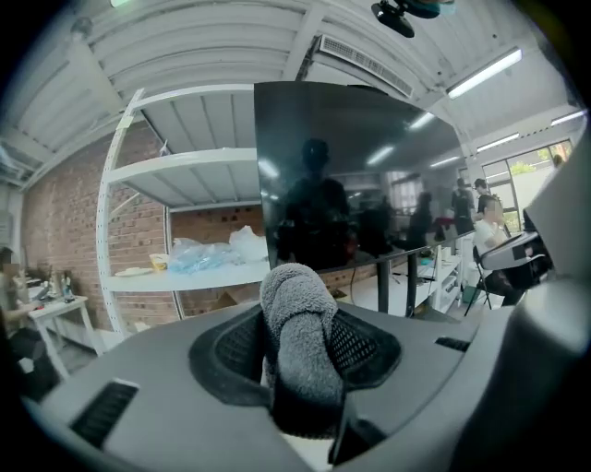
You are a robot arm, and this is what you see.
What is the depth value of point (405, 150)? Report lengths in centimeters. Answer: 40.4 centimeters.
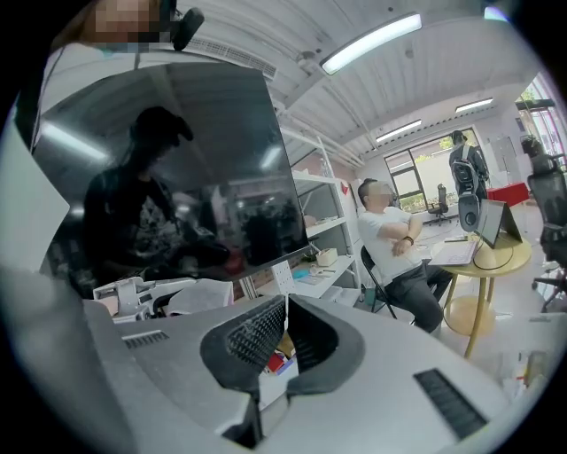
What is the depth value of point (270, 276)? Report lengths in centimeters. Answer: 146.7 centimeters.
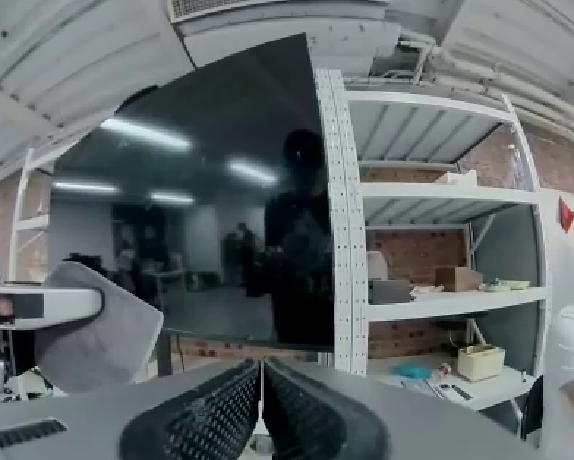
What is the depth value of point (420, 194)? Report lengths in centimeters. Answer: 78.7 centimeters.
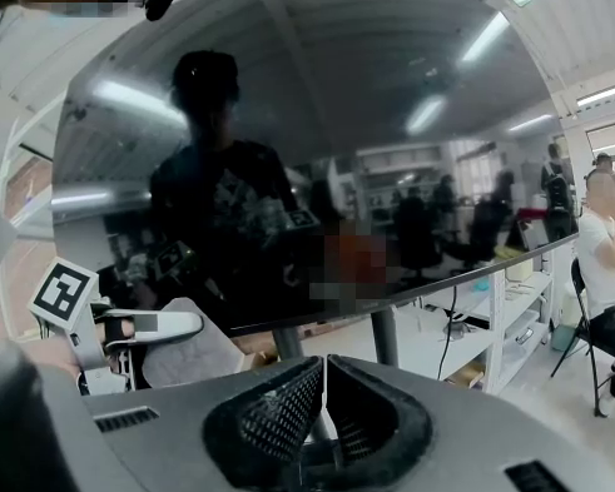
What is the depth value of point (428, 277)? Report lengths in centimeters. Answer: 21.5 centimeters.
